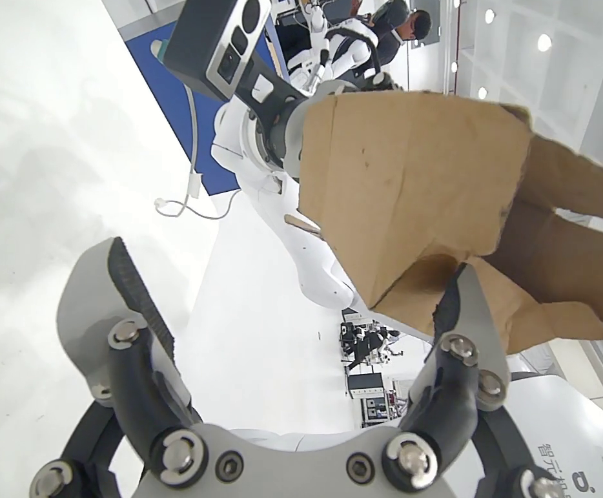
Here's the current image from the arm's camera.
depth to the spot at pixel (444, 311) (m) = 0.100
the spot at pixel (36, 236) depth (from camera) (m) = 0.288
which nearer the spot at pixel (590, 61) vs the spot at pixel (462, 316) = spot at pixel (462, 316)
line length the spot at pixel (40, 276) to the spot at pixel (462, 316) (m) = 0.360
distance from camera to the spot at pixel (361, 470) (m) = 0.060
